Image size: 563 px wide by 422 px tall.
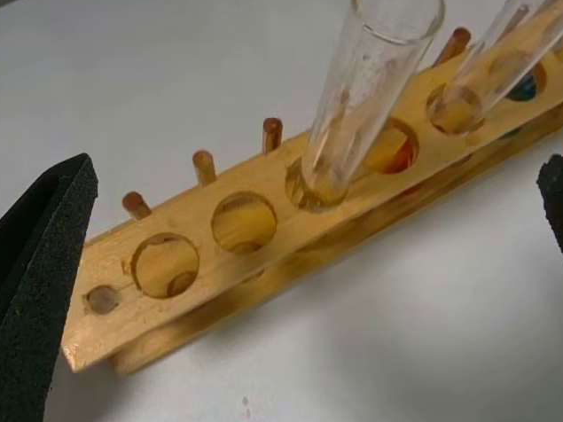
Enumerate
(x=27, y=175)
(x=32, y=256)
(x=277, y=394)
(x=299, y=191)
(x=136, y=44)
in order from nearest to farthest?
(x=32, y=256) < (x=299, y=191) < (x=277, y=394) < (x=27, y=175) < (x=136, y=44)

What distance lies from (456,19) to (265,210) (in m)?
0.194

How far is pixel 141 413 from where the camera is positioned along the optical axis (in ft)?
0.859

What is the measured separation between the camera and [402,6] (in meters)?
0.109

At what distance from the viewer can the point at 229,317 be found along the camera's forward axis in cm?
26.8

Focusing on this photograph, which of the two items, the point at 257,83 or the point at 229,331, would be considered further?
the point at 257,83

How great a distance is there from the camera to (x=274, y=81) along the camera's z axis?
0.309 meters

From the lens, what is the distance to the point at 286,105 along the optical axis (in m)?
0.305

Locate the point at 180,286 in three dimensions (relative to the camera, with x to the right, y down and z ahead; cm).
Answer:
(-3.4, 2.5, 19.2)

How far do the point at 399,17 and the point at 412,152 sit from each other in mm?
103

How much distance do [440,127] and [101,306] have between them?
135mm

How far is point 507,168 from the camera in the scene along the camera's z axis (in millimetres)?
299

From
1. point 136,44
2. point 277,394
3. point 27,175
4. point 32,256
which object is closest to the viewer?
point 32,256

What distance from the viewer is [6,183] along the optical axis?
0.290 meters

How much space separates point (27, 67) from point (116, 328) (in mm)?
190

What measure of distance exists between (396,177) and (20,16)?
0.241 metres

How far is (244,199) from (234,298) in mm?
76

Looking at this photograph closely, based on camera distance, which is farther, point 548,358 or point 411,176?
point 548,358

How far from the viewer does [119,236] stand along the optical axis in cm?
19.1

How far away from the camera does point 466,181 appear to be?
281 mm

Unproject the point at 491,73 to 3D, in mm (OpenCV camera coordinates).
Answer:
(67, -44, 181)

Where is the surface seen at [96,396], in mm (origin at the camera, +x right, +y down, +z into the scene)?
(-85, 85, 263)
